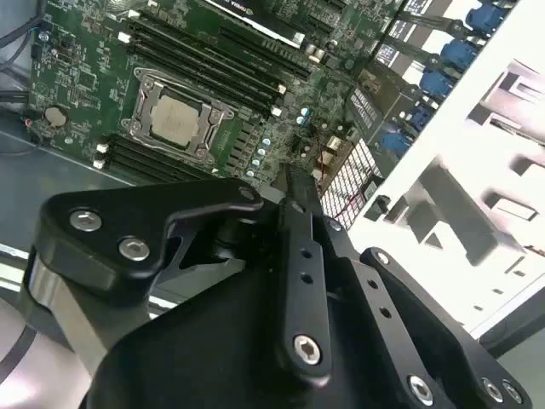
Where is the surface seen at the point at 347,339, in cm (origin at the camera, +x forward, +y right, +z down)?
(8.2, 1.8, 3.3)

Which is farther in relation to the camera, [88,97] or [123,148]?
[123,148]

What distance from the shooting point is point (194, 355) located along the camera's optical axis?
62 mm

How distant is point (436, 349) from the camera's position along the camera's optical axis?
95 millimetres

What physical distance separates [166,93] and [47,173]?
150 millimetres

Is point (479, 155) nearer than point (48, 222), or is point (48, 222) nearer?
point (48, 222)

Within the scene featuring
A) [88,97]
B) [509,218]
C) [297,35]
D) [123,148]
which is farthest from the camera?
[509,218]

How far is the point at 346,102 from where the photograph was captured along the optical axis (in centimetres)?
32.4

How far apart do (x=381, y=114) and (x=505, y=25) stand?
8.4cm

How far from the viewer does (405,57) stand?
0.240 m

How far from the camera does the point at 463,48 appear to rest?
184 mm

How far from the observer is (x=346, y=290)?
97 mm

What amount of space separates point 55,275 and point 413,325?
0.098 m

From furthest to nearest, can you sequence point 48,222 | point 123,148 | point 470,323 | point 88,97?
point 470,323, point 123,148, point 88,97, point 48,222

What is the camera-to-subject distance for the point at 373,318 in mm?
80

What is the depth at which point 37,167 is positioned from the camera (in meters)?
0.341

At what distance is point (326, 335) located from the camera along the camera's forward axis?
7.0 centimetres

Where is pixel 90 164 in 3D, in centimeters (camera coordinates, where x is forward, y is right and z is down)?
(37.1, -20.0, -4.2)

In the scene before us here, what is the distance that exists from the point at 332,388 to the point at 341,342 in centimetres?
1.4

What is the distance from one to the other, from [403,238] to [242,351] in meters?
0.407

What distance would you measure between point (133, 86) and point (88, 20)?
64 millimetres

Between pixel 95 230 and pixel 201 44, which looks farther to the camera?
pixel 201 44

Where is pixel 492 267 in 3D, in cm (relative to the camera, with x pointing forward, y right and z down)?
(26.8, 17.8, 5.2)
